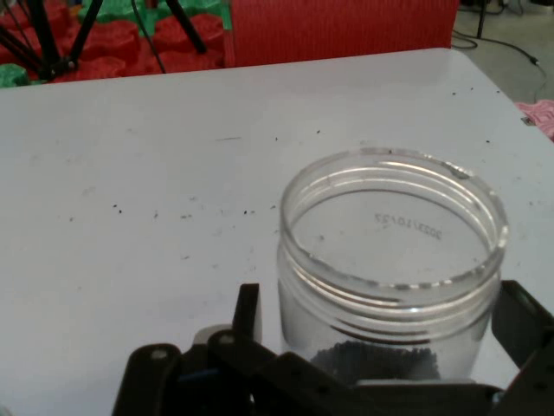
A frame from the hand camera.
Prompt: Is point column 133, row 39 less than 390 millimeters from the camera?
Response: No.

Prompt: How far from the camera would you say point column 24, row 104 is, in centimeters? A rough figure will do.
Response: Around 61 centimeters.

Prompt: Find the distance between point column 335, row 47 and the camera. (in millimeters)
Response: The camera is 723 millimeters from point column 335, row 47.

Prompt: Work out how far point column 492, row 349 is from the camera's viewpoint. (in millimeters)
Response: That's 323 millimeters.

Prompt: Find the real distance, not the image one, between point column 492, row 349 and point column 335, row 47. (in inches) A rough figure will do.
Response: About 20 inches, straight-line.

